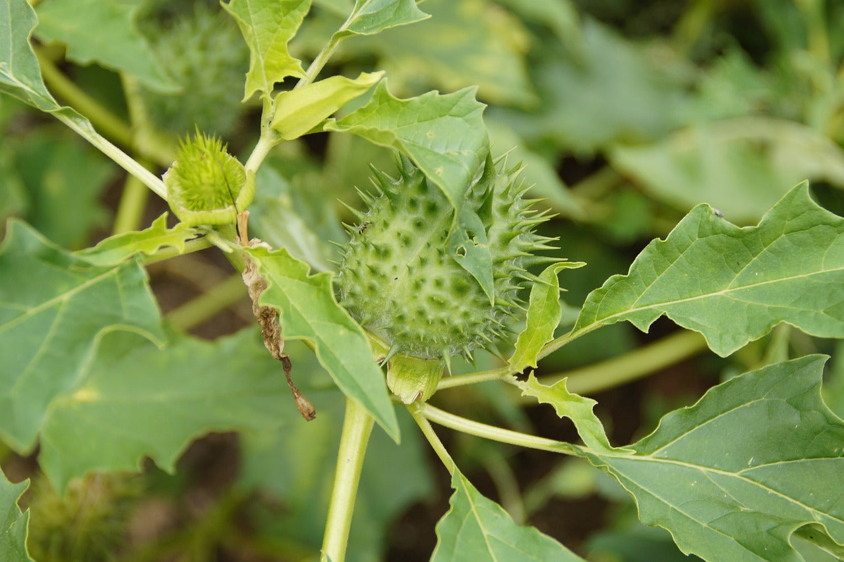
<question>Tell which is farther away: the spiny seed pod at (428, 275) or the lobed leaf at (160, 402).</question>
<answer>the lobed leaf</answer>
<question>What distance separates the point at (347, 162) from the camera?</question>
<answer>38.1 cm</answer>
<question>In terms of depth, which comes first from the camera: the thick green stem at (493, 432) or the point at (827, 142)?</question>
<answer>the thick green stem at (493, 432)</answer>
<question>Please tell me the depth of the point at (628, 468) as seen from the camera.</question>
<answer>22.8 cm</answer>
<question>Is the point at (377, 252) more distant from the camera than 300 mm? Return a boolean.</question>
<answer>false</answer>
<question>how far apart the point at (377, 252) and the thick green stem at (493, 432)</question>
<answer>4.2 cm</answer>
